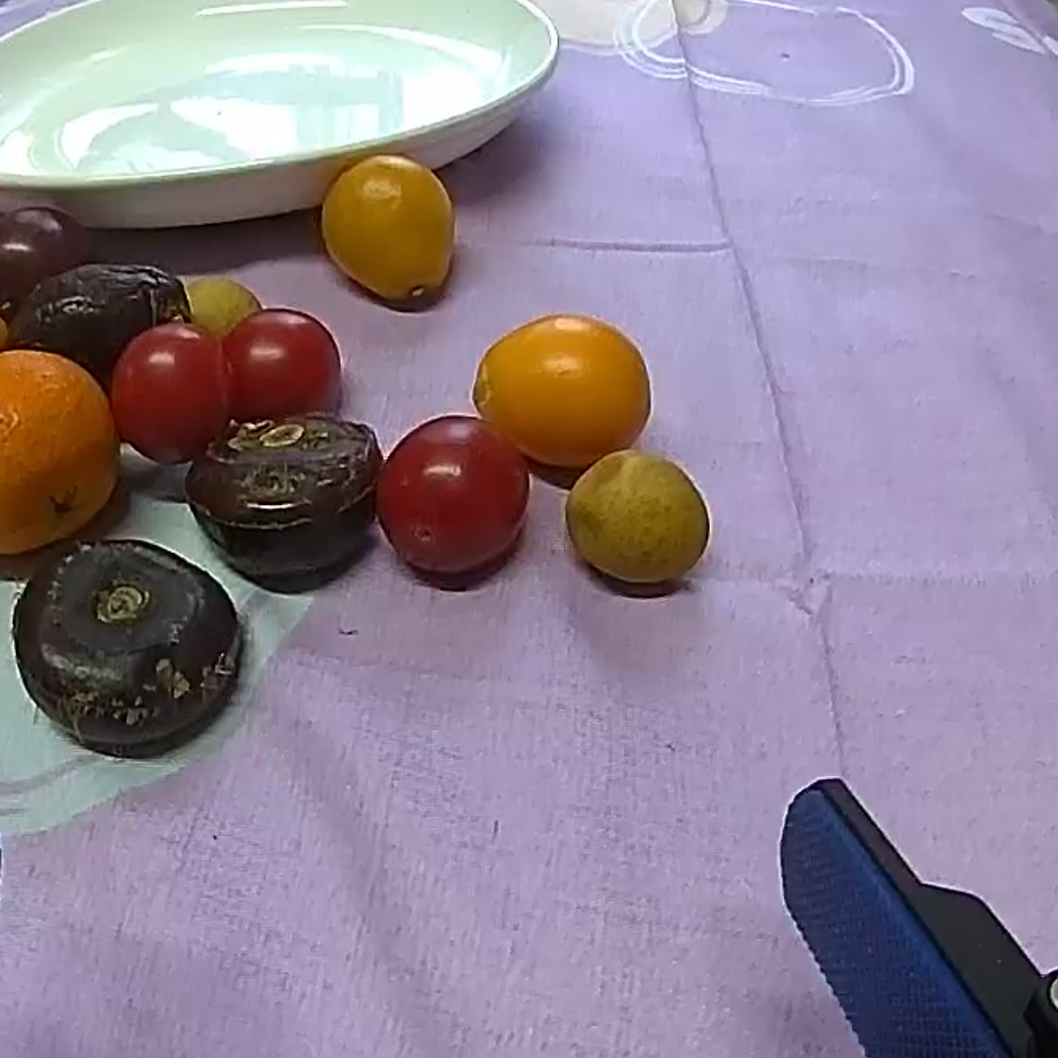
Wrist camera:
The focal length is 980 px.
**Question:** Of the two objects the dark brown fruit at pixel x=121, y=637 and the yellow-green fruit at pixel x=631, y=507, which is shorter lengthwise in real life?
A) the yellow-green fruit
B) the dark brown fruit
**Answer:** A

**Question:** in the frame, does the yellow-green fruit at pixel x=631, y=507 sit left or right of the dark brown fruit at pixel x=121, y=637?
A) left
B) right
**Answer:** B

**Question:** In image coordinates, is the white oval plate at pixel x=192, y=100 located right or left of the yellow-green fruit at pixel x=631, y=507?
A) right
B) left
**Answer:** B

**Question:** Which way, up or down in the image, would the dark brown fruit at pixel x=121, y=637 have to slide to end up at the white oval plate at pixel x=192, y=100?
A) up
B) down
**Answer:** A

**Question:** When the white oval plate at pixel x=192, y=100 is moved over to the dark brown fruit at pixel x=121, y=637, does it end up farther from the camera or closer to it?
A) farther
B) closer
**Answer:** B

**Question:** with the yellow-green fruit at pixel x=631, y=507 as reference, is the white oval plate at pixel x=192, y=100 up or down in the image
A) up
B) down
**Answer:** A

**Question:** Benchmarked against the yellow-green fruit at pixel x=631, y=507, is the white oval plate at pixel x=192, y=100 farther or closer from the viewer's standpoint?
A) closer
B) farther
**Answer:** B

